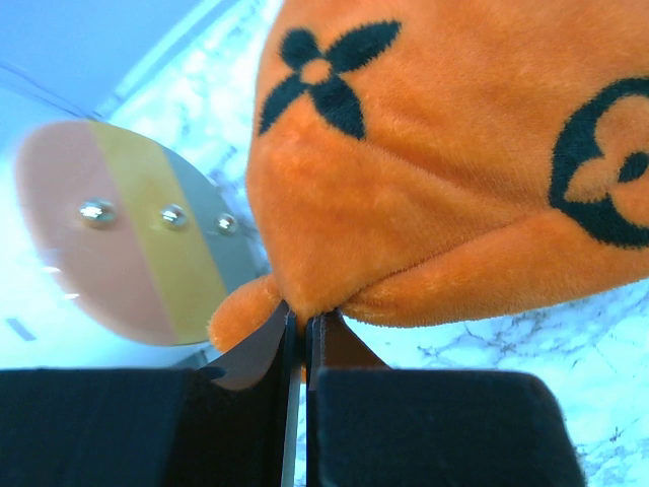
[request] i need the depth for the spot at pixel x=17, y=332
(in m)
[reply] approximately 0.28 metres
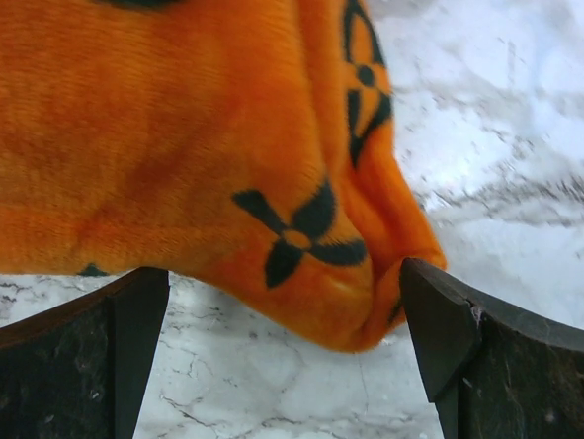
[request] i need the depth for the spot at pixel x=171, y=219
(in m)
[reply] approximately 0.11 metres
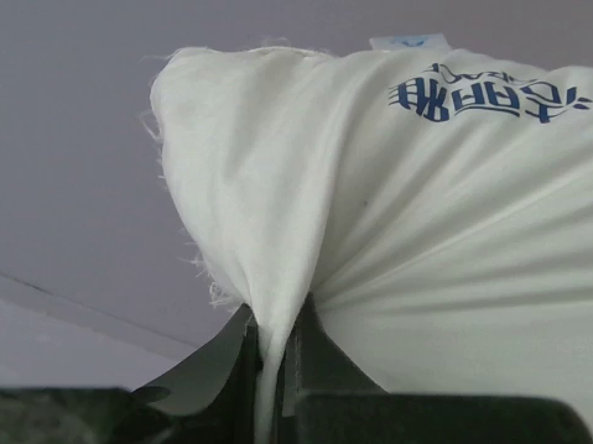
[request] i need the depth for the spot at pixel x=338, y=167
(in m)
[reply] approximately 0.16 metres
